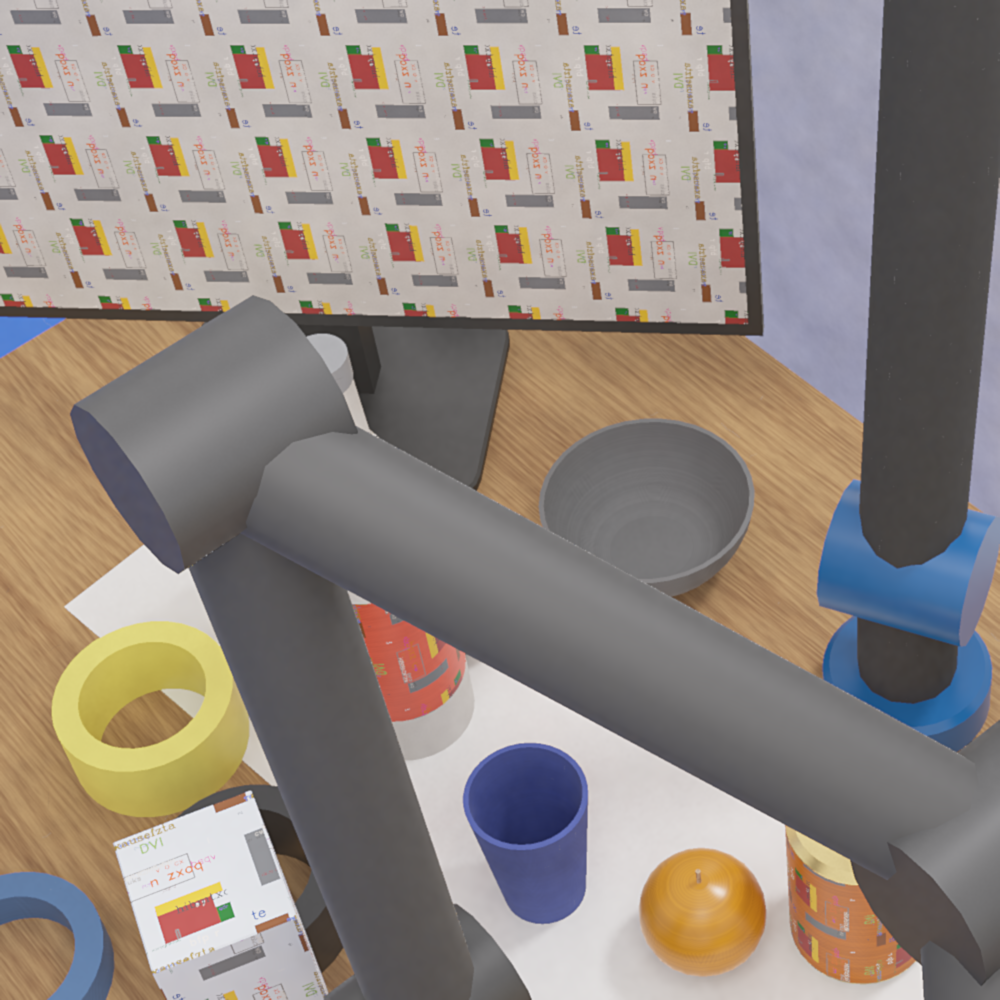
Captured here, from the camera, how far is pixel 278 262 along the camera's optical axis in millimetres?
1378

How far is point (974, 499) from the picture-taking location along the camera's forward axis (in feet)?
6.359

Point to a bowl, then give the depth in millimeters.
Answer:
[652,500], 1389 millimeters

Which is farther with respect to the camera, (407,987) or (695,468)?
(695,468)

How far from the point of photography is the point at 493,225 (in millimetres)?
1325

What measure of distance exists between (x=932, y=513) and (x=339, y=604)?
1.398 ft

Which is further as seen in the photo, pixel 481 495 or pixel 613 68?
pixel 613 68

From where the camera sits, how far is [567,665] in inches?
28.98

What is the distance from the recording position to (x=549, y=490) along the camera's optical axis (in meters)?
1.351

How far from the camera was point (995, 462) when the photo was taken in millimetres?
1877

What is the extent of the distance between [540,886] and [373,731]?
1.172 ft

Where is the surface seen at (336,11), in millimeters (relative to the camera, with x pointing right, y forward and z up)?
(-90, 1219, 269)

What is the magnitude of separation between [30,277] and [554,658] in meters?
0.784

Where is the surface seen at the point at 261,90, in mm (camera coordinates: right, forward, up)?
(-137, 1272, 235)

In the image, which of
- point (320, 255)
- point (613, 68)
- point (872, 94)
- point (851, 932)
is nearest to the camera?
point (851, 932)

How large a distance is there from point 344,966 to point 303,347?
57.2 cm

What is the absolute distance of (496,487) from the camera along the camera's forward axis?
4.664ft

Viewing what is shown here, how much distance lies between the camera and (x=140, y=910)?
1.027m
